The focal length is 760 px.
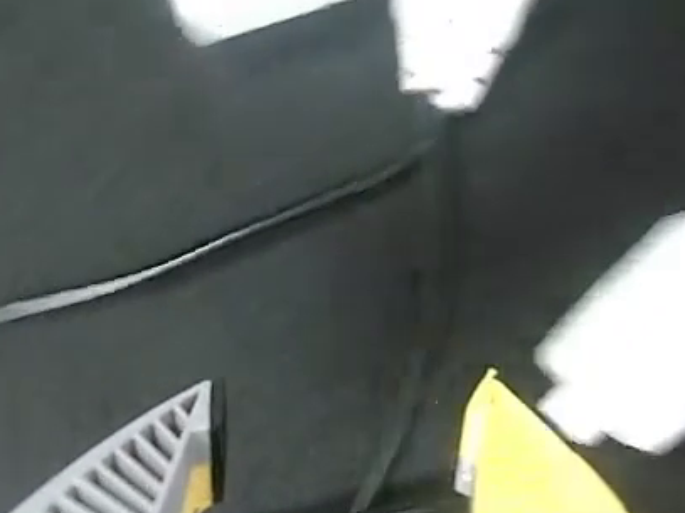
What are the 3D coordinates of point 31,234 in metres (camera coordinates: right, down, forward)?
(-0.078, -0.006, 0.185)

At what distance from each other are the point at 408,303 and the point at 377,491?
0.046 meters

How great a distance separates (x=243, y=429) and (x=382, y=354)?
0.039 meters

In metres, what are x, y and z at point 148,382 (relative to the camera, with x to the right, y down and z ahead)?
(-0.048, 0.031, 0.184)

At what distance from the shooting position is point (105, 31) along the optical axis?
0.189 metres

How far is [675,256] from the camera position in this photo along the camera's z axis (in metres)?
0.186

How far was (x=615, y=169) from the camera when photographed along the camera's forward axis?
0.191 m

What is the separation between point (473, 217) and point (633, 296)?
0.040 m

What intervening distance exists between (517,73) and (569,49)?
0.013 metres

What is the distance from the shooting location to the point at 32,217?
0.186m

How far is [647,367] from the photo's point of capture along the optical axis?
186 mm

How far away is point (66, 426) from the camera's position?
183mm

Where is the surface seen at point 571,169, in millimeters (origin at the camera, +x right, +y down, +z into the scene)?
(54, -21, 191)

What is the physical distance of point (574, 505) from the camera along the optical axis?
3.99 inches

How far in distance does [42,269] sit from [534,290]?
120 millimetres

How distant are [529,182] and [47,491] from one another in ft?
0.442

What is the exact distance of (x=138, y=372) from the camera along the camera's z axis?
0.184m

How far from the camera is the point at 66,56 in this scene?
0.618 feet
